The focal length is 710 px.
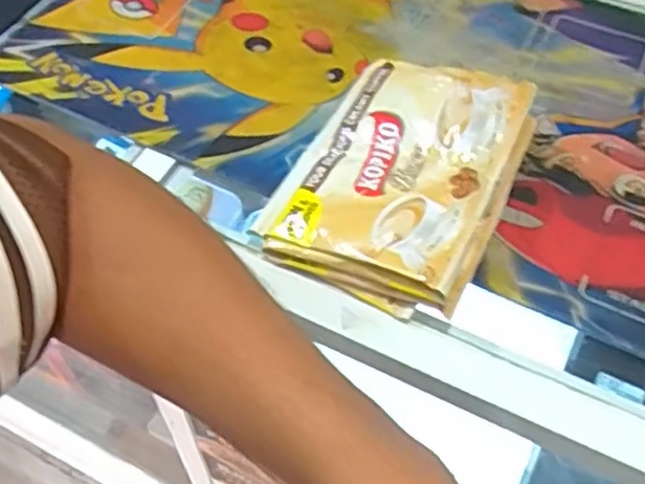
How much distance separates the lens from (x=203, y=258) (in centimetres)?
29.6

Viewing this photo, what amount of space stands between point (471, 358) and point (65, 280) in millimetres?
236

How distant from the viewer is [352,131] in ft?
1.509

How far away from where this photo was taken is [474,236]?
41.6 centimetres

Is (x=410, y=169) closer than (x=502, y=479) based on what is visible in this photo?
Yes

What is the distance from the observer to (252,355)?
0.920 ft

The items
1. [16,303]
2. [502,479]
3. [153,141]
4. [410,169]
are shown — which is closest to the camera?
[16,303]

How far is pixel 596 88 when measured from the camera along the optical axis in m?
0.526

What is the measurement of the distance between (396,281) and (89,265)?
6.98 inches

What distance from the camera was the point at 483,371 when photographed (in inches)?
16.20

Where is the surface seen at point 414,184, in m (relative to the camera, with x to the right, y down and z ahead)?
(0.055, -0.034, 0.429)

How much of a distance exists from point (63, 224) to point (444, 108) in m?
0.260

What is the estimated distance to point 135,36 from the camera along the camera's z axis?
552 millimetres

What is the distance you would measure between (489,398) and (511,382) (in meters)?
0.016

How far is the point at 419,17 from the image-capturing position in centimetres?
56.8

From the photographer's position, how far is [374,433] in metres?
0.274

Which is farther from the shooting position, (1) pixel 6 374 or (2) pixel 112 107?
(2) pixel 112 107

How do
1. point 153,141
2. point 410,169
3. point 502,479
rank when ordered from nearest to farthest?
point 410,169, point 153,141, point 502,479

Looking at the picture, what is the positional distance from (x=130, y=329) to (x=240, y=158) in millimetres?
215

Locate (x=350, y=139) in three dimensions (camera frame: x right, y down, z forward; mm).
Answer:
(18, -66, 458)

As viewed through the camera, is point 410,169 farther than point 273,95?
No

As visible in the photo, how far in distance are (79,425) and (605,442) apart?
1031 millimetres

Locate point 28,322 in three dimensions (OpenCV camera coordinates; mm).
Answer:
(-117, 32, 277)
